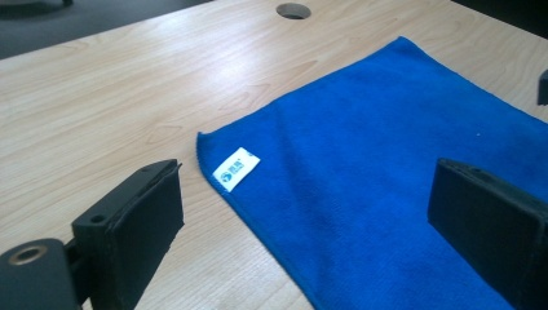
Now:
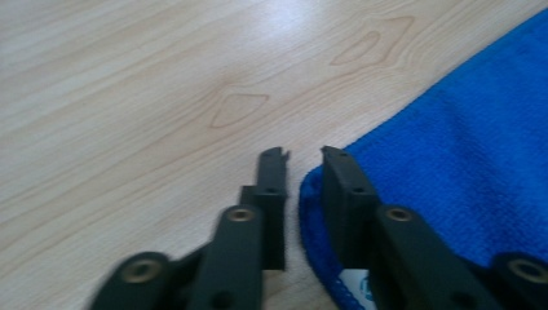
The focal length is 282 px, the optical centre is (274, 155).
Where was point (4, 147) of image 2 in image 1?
[16, 158]
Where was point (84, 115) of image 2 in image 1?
[69, 139]
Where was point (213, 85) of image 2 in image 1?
[150, 122]
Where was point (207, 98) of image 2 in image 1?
[146, 128]
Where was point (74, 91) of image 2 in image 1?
[61, 126]
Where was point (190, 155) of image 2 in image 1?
[134, 157]
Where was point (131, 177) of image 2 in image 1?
[98, 170]
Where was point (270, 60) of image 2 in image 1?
[184, 107]
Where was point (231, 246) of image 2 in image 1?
on the gripper
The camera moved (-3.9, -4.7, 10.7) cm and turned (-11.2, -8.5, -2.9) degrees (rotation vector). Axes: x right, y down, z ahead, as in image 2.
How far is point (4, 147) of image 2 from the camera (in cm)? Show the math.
In image 1: (16, 158)
Lens distortion: small
Corrected for the turn = (16, 158) rotated by (11.2, 8.5, 2.9) degrees = (81, 94)
Disparity in x = 81 - 4 = 77 px
Pixels from centre = 81 - 274 = -193 px
Depth = (focal length · move right - pixels from centre · move ahead) / disparity = (282 · (-3.9) - (-193) · 10.7) / 77 = (-1099.8 - (-2065.1)) / 77 = 965.3 / 77 = 12.5 cm
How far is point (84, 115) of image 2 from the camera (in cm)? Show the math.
In image 1: (69, 139)
Lens distortion: small
Corrected for the turn = (69, 139) rotated by (11.2, 8.5, 2.9) degrees = (124, 77)
Disparity in x = 124 - 84 = 40 px
Pixels from centre = 124 - 274 = -150 px
Depth = (focal length · move right - pixels from centre · move ahead) / disparity = (282 · (-3.9) - (-150) · 10.7) / 40 = (-1099.8 - (-1605)) / 40 = 505.2 / 40 = 12.6 cm
